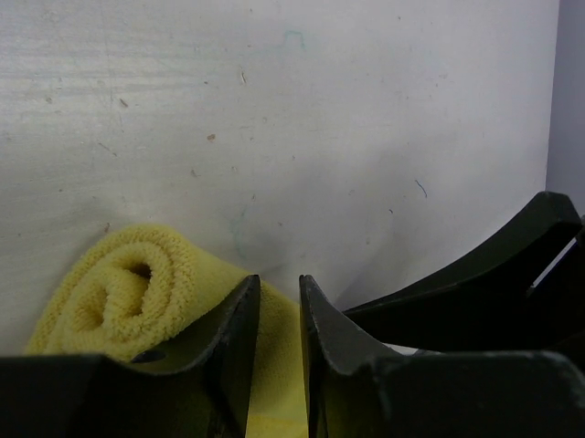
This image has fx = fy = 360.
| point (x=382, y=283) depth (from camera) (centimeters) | 23.2 |
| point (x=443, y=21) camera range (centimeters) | 25.4 |
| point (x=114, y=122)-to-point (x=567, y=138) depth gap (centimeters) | 48.2 |
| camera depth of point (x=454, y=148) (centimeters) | 29.0 |
